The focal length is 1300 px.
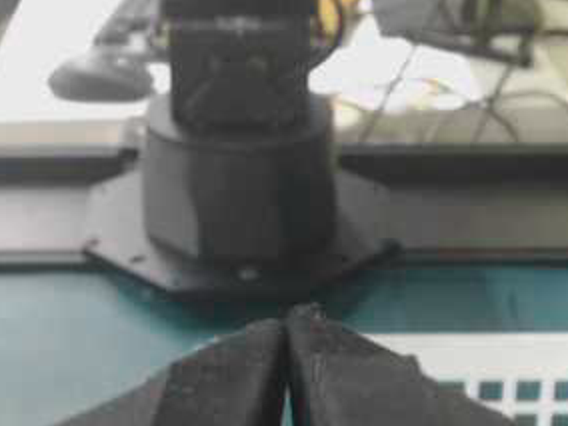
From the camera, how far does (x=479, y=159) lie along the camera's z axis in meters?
0.964

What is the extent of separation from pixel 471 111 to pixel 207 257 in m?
0.563

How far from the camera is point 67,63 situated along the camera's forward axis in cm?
132.1

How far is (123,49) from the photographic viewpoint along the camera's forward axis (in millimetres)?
1375

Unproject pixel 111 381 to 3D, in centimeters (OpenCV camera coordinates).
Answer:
(-9.4, 9.1, 69.6)

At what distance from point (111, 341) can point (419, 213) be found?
0.267 metres

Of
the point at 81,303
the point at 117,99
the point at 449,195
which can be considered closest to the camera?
the point at 81,303

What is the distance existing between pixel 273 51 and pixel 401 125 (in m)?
0.526

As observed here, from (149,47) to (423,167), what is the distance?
50.5 centimetres

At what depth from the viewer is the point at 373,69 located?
1.382 meters

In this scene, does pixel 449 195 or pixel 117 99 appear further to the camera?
pixel 117 99

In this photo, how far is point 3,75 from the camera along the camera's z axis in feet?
4.361

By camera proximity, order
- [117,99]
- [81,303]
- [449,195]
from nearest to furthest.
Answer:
[81,303] → [449,195] → [117,99]

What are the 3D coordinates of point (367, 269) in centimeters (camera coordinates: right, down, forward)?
(5.1, 3.5, 80.9)

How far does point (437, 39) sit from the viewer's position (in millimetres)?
1458

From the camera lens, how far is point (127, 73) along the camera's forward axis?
1.299 m

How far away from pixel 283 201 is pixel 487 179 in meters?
0.235

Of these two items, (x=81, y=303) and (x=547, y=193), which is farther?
(x=547, y=193)

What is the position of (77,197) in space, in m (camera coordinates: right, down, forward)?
(-0.146, -0.011, 0.919)

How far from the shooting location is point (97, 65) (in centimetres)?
131.5

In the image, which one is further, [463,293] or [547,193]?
[547,193]

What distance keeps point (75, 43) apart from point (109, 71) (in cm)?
14.3

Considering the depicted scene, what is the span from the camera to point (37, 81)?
4.305 feet
